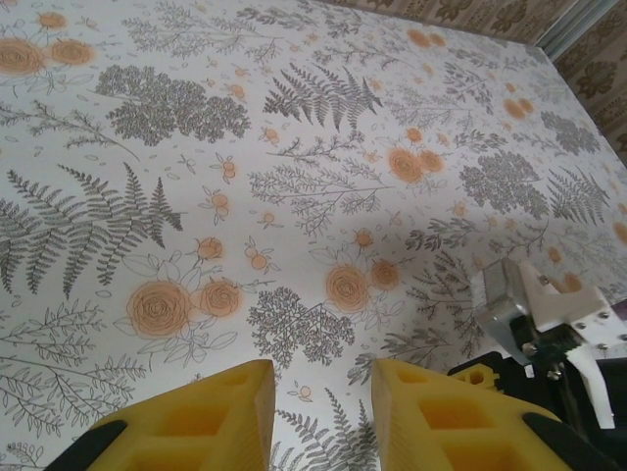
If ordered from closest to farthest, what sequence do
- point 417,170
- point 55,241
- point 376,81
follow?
point 55,241 < point 417,170 < point 376,81

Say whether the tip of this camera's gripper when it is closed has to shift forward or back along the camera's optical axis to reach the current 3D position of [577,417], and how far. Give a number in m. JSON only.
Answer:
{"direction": "forward", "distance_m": 0.090}

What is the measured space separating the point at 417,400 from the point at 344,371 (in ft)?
0.756

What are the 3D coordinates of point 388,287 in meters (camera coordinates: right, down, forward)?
(0.064, 0.045, 0.340)

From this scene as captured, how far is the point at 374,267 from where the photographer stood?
0.344m

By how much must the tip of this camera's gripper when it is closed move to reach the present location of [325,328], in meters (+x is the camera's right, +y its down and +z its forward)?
(0.005, 0.038, 0.205)

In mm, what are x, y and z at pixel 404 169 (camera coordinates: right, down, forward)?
(96, -74, 420)

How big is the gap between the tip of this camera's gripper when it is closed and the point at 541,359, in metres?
0.131

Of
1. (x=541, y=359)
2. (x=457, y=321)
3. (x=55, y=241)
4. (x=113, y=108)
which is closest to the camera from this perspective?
(x=541, y=359)

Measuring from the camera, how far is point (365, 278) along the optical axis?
0.335m

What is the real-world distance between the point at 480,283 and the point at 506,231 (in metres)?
0.277

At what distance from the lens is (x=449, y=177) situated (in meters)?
0.445

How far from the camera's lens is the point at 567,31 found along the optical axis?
744 mm

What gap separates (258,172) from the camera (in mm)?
342

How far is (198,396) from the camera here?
0.237ft

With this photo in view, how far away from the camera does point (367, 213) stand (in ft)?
1.214

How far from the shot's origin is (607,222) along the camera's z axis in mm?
537

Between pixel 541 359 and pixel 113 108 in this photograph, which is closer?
pixel 541 359

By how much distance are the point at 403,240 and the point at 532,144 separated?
32.8 centimetres

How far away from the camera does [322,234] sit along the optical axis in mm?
339

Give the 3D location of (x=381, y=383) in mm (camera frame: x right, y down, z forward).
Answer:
(14, 32, 82)

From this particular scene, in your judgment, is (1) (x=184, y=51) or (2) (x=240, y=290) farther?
(1) (x=184, y=51)

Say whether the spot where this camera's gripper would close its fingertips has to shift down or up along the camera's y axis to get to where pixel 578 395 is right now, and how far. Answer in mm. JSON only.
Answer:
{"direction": "down", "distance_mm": 46}

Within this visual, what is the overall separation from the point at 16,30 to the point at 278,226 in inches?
10.67

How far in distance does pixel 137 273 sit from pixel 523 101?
2.037ft

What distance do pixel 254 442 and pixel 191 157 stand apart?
290 millimetres
